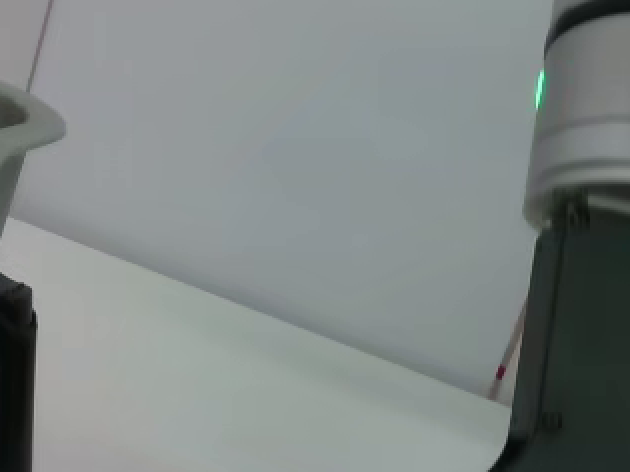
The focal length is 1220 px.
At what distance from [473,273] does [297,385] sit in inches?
6.55

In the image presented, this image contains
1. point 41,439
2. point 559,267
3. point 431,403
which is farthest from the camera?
point 431,403

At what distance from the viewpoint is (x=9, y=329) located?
0.422 metres

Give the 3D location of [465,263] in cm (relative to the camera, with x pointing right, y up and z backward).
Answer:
(10.3, -1.9, -83.2)

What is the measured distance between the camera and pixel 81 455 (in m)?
0.562

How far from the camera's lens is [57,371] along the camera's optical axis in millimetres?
644

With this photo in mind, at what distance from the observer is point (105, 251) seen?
0.886m

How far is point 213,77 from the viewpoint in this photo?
84.8 cm

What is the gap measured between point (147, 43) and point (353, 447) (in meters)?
0.339

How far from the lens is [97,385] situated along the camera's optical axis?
0.643 m

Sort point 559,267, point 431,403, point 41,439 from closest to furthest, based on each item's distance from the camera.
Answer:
point 559,267
point 41,439
point 431,403

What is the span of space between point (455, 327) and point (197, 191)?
20.6 centimetres

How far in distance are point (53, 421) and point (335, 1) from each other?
1.204ft

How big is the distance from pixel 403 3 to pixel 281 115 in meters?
0.112

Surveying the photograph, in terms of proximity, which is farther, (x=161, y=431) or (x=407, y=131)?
(x=407, y=131)

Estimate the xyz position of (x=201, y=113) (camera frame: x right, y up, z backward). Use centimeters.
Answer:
(-7.9, 8.6, -85.4)

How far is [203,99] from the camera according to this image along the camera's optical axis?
85.2cm

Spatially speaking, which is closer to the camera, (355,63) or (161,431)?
(161,431)

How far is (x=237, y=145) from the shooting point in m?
0.852

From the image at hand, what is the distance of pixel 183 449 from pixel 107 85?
0.348 m

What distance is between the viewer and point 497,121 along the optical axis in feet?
2.663

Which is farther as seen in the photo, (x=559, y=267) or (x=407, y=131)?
(x=407, y=131)

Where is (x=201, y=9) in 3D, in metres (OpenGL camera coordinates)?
(-0.077, 0.155, -0.841)
